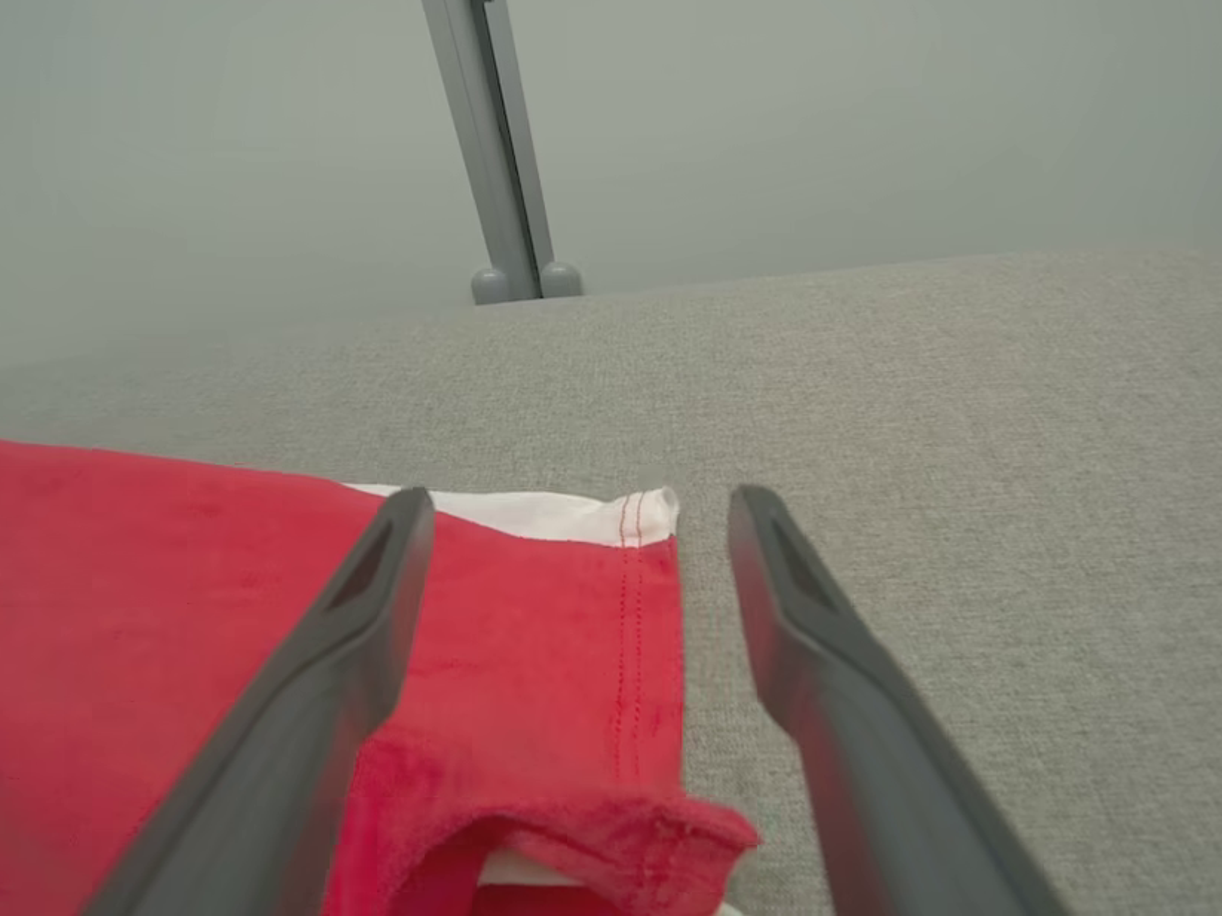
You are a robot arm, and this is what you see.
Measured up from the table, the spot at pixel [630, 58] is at 6.2 cm.
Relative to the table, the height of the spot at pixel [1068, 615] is 0.0 cm.
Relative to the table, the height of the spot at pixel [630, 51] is 6.8 cm.
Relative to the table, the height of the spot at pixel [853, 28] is 6.4 cm.
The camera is 17.2 cm above the table.
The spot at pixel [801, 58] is 4.7 cm above the table.
